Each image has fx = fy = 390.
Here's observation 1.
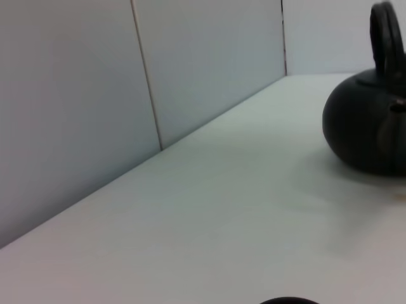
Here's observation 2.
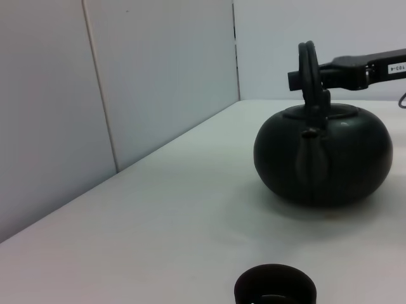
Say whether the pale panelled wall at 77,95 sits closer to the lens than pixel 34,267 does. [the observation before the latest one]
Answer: no
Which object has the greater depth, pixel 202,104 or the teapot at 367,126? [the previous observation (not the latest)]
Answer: pixel 202,104
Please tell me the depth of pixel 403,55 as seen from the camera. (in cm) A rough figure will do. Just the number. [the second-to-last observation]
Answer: 33
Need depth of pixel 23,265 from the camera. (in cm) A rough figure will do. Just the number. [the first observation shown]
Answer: 33
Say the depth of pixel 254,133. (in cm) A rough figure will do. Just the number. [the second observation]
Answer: 63
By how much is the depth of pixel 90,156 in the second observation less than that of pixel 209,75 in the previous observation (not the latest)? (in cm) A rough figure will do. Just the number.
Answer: 9
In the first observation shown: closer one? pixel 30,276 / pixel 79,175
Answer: pixel 30,276
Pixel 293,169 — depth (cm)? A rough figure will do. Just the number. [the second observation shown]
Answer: 36
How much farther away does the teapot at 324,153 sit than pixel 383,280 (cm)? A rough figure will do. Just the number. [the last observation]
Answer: 6
